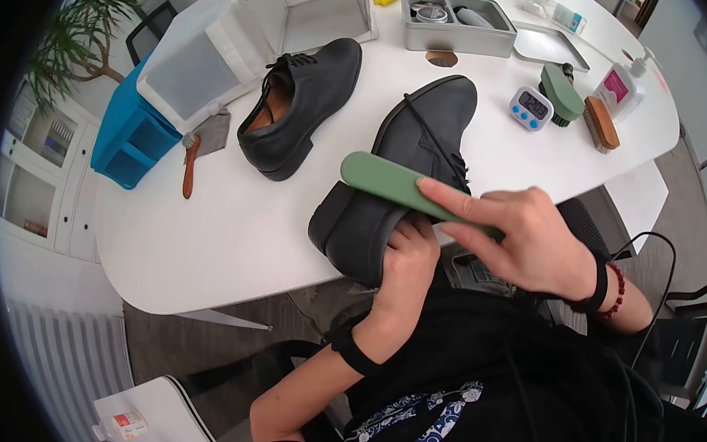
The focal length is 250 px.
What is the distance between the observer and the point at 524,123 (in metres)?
0.30

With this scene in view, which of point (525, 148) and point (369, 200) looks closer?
point (369, 200)

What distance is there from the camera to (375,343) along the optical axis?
23.9 centimetres

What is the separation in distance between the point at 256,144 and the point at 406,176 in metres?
0.20

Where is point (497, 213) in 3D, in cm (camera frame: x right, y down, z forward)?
(10.6, -0.5, 16.3)

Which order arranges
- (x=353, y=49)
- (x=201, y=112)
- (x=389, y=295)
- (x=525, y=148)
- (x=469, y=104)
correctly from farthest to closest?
(x=201, y=112) > (x=353, y=49) > (x=525, y=148) > (x=469, y=104) > (x=389, y=295)

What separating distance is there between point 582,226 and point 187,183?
2.241 ft

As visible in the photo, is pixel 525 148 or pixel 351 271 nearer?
pixel 351 271

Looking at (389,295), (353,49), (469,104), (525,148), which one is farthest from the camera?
(353,49)

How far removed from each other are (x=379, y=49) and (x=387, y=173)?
1.178 ft

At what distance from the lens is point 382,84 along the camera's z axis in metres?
0.38

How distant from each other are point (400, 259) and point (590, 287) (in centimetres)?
18.6

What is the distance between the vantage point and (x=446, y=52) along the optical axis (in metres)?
0.38

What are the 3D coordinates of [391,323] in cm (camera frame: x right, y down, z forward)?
(3.6, 10.2, 23.3)

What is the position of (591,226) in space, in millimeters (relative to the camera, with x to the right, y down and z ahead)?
(358, 9, 252)

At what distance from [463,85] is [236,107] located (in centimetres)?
42.8

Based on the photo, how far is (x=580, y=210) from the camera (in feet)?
0.87

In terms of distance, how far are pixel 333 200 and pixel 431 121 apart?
135 mm

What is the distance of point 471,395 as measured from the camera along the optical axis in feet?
0.64

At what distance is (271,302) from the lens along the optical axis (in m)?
1.04

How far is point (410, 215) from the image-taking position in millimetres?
288

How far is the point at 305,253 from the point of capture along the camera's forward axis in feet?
1.08
